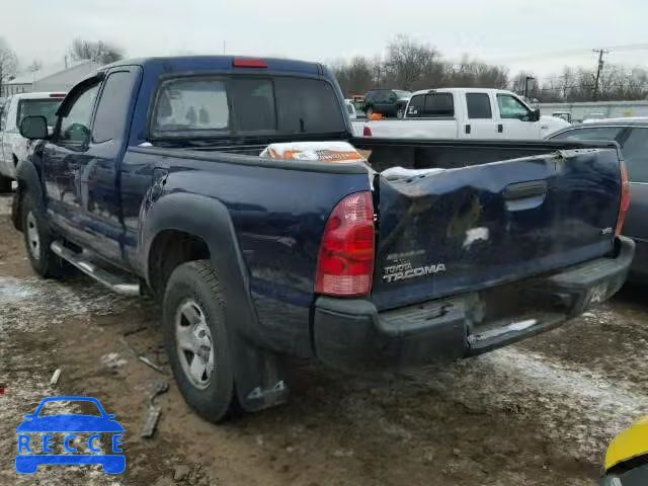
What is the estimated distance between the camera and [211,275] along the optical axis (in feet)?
10.3

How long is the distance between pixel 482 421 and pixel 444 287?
109 centimetres

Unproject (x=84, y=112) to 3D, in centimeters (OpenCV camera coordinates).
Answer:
(-191, -104, 486)

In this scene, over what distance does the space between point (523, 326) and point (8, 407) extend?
2.90 meters

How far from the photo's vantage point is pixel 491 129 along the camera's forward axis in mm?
13383

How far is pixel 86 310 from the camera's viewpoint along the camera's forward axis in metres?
5.23

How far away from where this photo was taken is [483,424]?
333 cm

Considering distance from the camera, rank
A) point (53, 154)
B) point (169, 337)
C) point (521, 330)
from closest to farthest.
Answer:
point (521, 330) < point (169, 337) < point (53, 154)

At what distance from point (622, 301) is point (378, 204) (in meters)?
4.00

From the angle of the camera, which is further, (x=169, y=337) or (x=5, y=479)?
(x=169, y=337)

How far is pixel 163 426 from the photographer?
331 centimetres

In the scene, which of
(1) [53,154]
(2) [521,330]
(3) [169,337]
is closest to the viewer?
(2) [521,330]

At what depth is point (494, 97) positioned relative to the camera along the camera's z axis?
13.6m

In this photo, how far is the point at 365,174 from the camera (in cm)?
244

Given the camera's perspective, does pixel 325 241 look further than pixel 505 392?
No

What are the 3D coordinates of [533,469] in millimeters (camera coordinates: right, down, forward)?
(1004, 1086, 2928)

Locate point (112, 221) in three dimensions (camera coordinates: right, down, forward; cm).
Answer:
(-140, -14, 405)

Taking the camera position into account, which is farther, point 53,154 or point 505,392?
point 53,154

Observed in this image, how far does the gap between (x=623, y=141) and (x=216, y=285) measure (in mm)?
4240

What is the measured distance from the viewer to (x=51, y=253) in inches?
233

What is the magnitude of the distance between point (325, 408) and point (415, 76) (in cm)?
7696

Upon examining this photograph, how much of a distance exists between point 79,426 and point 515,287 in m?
2.41

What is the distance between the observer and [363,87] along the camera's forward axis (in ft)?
223
